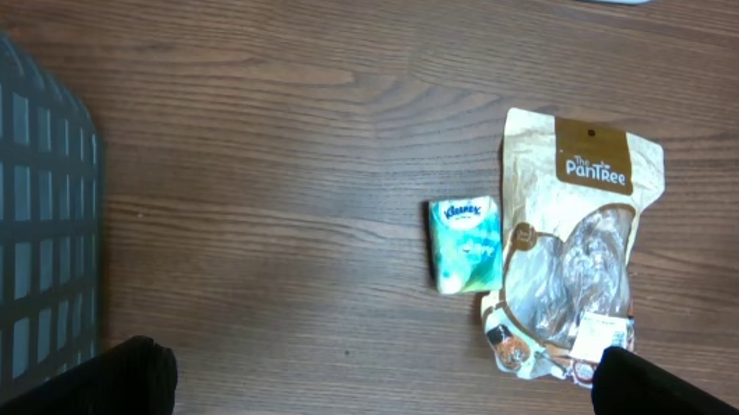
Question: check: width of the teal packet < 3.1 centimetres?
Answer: Nope.

